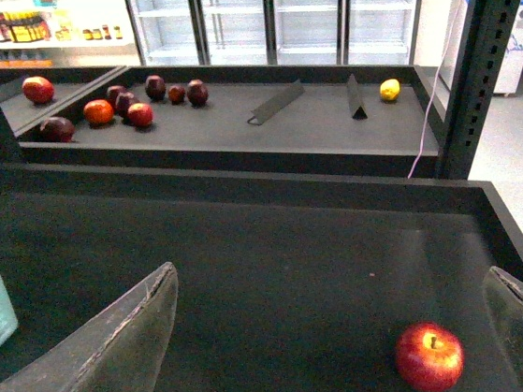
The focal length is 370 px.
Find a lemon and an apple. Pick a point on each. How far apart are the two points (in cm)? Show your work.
Lemon: pixel (390, 89), depth ≈ 133.5 cm
Apple: pixel (429, 358), depth ≈ 44.2 cm
Difference across the image ≈ 60.1 cm
Depth difference = 133.5 − 44.2 = 89.3 cm
Straight-line distance = √(difference across the image² + depth difference²) = √(60.1² + 89.3²) = 107.6 cm
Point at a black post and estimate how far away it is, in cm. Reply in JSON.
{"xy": [477, 68], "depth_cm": 65.6}
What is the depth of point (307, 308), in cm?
59.4
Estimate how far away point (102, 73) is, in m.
1.630
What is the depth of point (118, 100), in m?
1.256
